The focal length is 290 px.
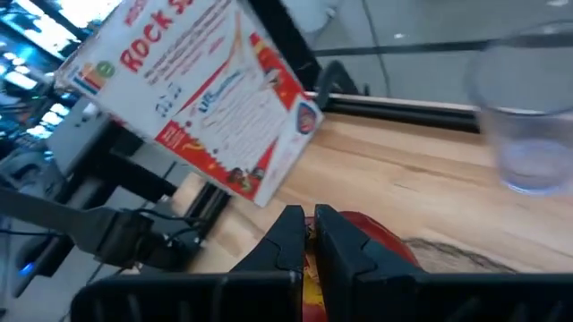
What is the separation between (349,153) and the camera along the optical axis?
0.44 metres

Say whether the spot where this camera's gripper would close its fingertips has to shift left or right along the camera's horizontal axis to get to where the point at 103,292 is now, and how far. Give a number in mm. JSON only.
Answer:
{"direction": "left", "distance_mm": 33}

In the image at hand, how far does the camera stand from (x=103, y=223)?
0.44 meters

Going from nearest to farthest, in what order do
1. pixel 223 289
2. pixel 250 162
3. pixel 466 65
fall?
pixel 223 289 → pixel 250 162 → pixel 466 65

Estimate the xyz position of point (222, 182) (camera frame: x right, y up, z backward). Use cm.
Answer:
(-8.9, -2.9, -42.1)

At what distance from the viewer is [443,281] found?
0.117 ft

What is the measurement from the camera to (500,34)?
4.541ft

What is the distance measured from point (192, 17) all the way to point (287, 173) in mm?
272

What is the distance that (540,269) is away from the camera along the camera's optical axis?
0.834 ft

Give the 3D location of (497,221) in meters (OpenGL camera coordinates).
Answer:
(0.215, -0.059, -0.291)

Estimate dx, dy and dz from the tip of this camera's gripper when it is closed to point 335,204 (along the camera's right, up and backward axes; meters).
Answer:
(0.061, -0.040, -0.303)

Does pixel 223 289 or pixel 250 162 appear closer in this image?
pixel 223 289

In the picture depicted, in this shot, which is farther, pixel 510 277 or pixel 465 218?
pixel 465 218

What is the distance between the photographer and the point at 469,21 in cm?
152.8

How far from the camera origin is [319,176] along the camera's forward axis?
0.45m

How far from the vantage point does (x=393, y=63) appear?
1700 millimetres

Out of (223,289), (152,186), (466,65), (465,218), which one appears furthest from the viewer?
(466,65)

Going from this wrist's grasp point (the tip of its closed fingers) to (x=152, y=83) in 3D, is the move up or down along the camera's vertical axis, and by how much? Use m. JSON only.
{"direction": "up", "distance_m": 0.107}

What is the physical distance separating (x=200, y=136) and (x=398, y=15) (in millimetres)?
1972

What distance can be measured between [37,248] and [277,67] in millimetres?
830

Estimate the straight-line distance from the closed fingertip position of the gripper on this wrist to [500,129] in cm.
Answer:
19.4

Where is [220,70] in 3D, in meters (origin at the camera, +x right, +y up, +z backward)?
(-0.081, 0.118, -0.368)

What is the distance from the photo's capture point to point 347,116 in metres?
0.49

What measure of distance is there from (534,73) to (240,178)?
0.35 meters

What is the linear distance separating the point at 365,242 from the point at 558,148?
0.23 m

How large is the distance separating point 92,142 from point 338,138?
0.68 metres
